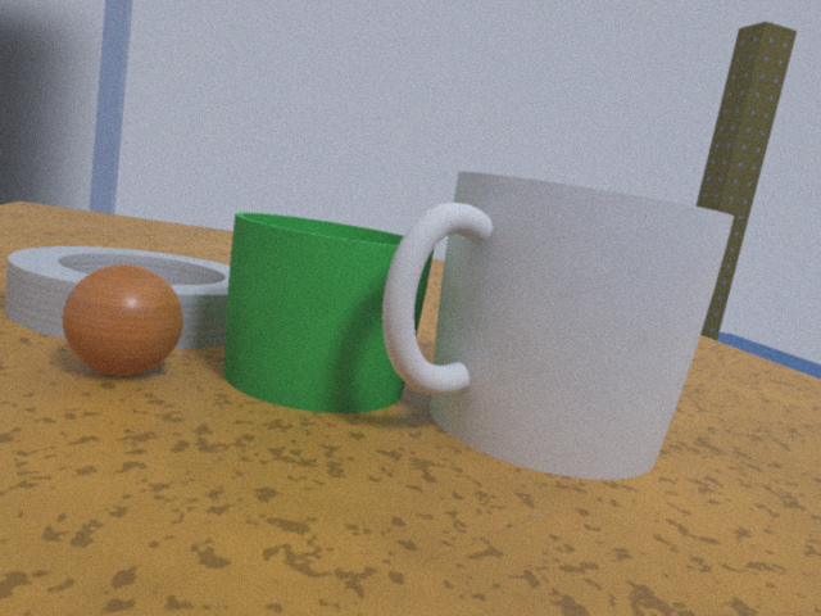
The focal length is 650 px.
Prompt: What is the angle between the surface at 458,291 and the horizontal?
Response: about 87 deg

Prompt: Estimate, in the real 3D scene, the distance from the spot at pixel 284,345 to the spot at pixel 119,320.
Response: about 5 centimetres

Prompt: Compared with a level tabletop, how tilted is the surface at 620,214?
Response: about 89 deg

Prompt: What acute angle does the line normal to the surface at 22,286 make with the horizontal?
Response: about 0 deg

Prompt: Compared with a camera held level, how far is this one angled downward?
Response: about 10 deg

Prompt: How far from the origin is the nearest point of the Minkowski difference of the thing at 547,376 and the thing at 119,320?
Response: about 8 centimetres

